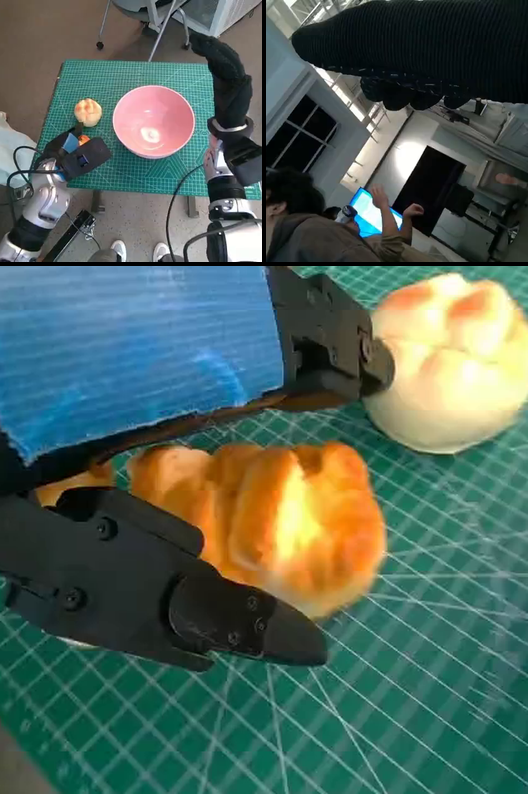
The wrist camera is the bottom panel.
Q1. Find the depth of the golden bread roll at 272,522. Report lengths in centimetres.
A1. about 13.2 centimetres

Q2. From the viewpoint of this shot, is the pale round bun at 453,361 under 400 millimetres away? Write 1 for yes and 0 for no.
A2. 1

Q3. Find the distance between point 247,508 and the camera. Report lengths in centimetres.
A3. about 13.6 centimetres

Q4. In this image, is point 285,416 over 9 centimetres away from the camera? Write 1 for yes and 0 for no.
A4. 1

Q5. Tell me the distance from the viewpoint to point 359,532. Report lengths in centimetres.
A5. about 13.6 centimetres

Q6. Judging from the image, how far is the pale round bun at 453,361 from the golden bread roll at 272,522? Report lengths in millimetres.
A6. about 92 millimetres

